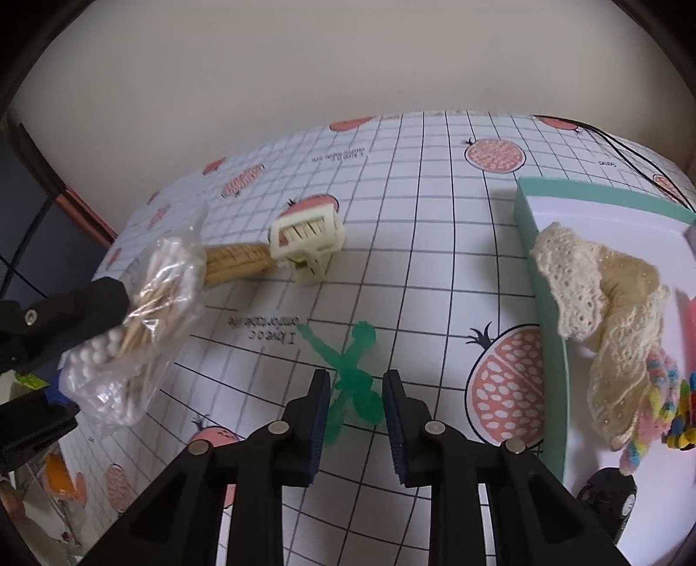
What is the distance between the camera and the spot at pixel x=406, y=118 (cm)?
28.0 cm.
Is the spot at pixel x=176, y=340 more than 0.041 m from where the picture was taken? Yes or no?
Yes.
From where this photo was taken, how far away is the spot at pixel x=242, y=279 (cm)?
21.7 cm.
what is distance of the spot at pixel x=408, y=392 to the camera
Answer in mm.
133 mm.
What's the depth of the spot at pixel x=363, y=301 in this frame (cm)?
16.9 cm.
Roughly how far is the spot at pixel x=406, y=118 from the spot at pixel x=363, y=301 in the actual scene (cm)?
27.4 cm.
